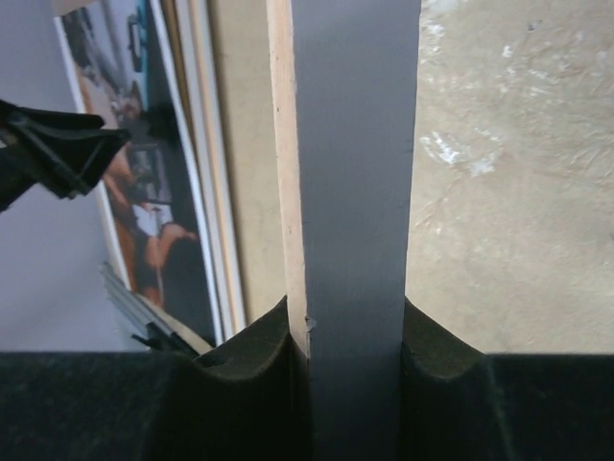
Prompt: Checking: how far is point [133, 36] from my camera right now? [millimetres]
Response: About 435 mm.

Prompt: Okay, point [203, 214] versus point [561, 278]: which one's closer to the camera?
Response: Point [561, 278].

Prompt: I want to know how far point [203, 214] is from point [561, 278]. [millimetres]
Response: About 344 mm.

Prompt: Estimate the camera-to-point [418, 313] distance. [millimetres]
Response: About 99 mm.

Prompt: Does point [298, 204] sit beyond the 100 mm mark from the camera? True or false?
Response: False.

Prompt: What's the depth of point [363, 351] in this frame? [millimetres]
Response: About 81 mm.

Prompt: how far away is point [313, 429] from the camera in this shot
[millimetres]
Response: About 85 mm.

